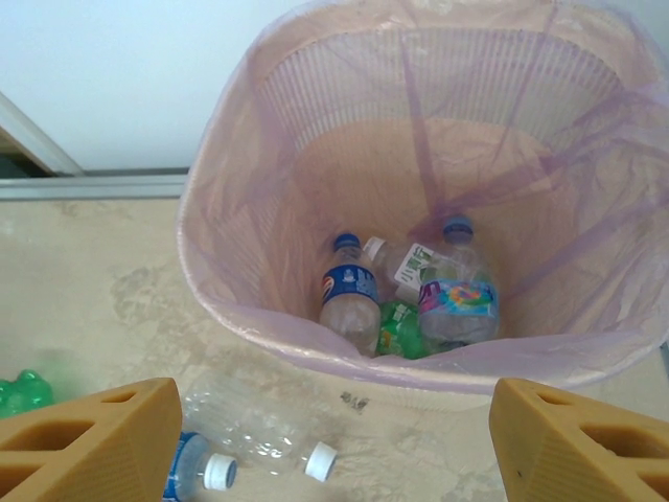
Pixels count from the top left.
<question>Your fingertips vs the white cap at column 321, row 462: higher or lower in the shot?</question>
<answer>higher</answer>
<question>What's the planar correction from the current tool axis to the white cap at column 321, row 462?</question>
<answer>left: 0.5in, down: 11.0in</answer>
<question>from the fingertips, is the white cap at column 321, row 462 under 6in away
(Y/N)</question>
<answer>N</answer>
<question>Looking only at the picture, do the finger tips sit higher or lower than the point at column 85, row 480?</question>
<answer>higher</answer>
